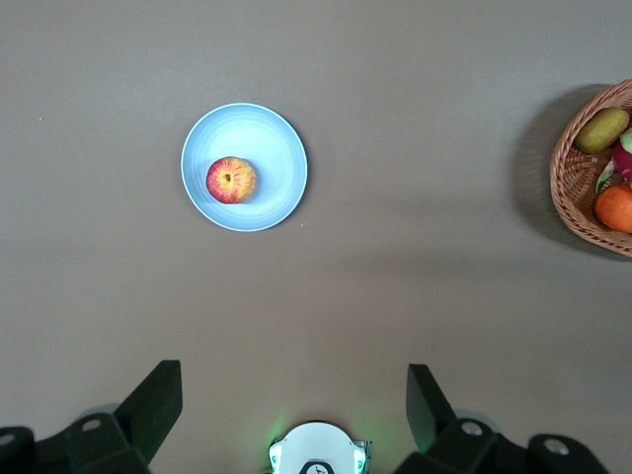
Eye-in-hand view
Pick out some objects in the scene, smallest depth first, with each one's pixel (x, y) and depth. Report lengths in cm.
green mango: [602, 129], 53.0 cm
red apple: [229, 179], 56.5 cm
brown wicker basket: [574, 174], 59.1 cm
blue plate: [257, 133], 60.5 cm

